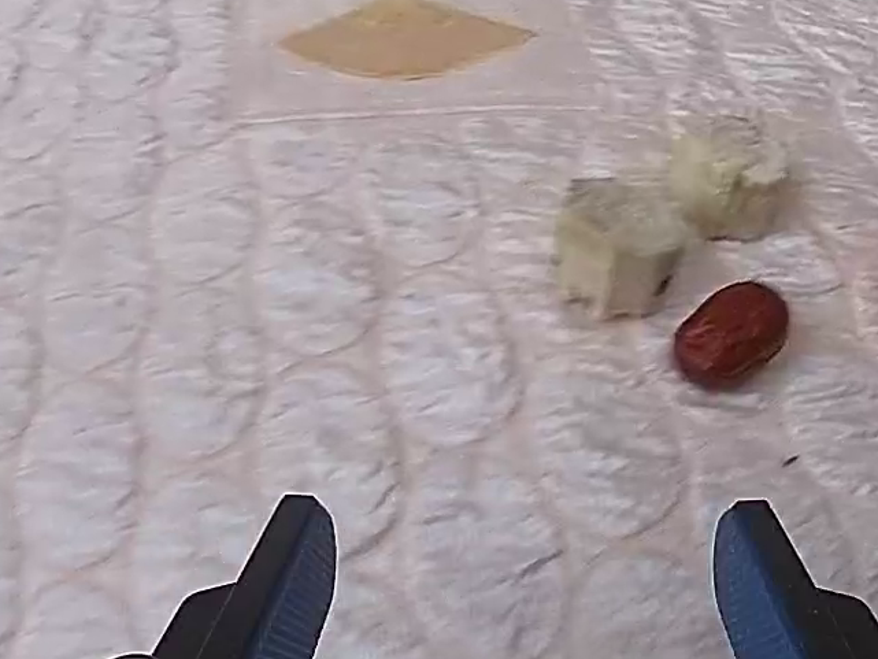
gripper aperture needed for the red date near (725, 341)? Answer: 0.7 in wide.
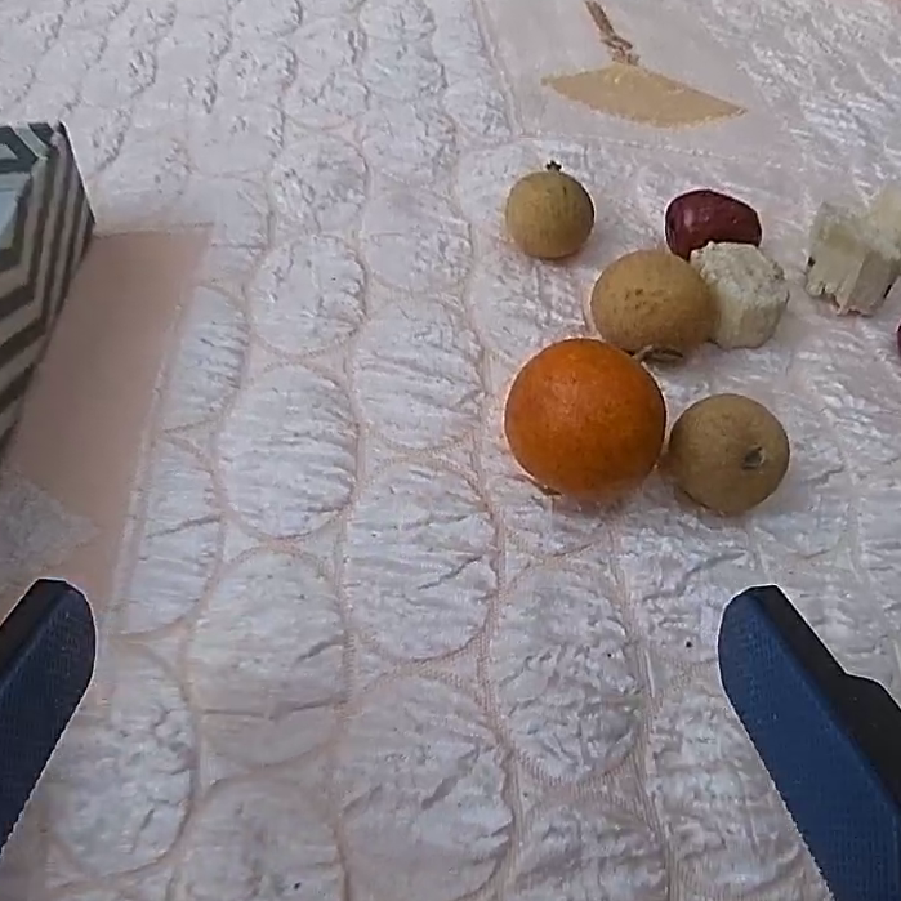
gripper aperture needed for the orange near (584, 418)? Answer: 1.2 in wide.
